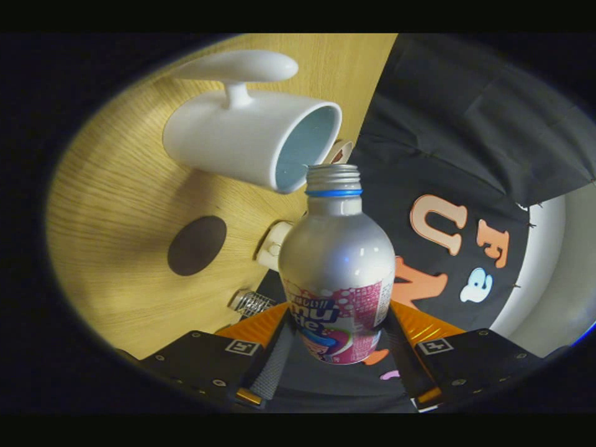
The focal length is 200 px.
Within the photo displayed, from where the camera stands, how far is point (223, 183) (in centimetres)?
23.3

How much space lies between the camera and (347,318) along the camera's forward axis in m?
0.095

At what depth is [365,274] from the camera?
0.291ft

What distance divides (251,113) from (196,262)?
0.757 feet

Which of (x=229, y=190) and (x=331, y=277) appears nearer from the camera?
(x=331, y=277)

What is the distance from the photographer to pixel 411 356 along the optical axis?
0.062 m

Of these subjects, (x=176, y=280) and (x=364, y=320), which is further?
(x=176, y=280)

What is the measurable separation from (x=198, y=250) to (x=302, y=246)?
0.199 meters

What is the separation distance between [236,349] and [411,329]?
3.54 inches

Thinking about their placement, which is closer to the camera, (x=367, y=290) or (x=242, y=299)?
(x=367, y=290)

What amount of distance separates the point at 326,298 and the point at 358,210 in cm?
5.4

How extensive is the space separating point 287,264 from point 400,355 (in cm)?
8.3

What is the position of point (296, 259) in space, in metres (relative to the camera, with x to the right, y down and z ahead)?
(-0.001, 0.020, 0.098)

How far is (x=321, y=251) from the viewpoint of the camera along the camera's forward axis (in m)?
0.092

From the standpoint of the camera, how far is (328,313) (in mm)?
96

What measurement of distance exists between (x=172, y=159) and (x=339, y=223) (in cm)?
15.5

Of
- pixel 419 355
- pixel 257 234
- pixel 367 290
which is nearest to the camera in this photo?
pixel 419 355

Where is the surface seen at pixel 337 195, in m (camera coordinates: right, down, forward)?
(0.018, -0.015, 0.095)

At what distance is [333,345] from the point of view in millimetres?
104

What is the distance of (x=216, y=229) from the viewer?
260mm

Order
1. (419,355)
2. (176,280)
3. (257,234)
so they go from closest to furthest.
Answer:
(419,355), (176,280), (257,234)

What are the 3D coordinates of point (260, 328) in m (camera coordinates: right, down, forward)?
(-0.025, 0.068, 0.103)

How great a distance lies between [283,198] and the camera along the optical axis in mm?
427
